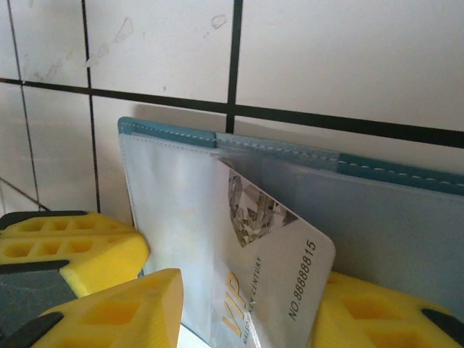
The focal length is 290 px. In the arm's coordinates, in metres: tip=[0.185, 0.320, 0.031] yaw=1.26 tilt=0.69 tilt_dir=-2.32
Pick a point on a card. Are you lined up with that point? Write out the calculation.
Card: at (274, 259)
Going straight down, the gripper lands at: (242, 279)
Error right in the image ≈ 0.015 m
Error up in the image ≈ 0.013 m
Image right, in the arm's axes = (cos(yaw), sin(yaw)) = (cos(1.26), sin(1.26)) = (0.306, 0.952)
Image up, in the arm's axes = (-sin(yaw), cos(yaw)) = (-0.952, 0.306)
Move = error right × image right + error up × image up = 0.015 × (0.306, 0.952) + 0.013 × (-0.952, 0.306) = (-0.008, 0.018) m
New position = tip + move = (0.185, 0.320) + (-0.008, 0.018) = (0.177, 0.338) m
Distance to move = √((-0.008)² + 0.018²) = 0.01970 m
Lined up (within 0.02 m)? 0.01970 < 0.02, so yes
